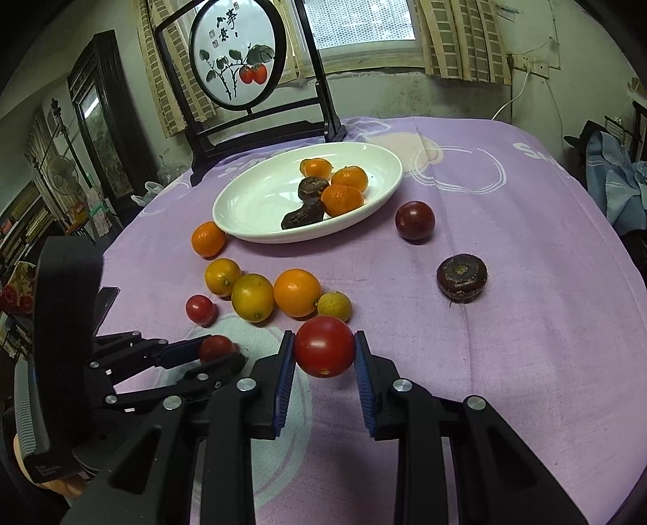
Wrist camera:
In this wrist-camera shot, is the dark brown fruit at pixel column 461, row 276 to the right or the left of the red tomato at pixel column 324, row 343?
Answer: Right.
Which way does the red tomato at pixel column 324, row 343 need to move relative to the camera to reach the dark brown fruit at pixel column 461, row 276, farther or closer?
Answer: Farther.
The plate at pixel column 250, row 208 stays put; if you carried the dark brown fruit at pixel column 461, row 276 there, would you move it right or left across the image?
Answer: Left.
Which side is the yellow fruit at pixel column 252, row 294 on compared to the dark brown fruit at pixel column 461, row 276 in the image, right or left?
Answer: Left.
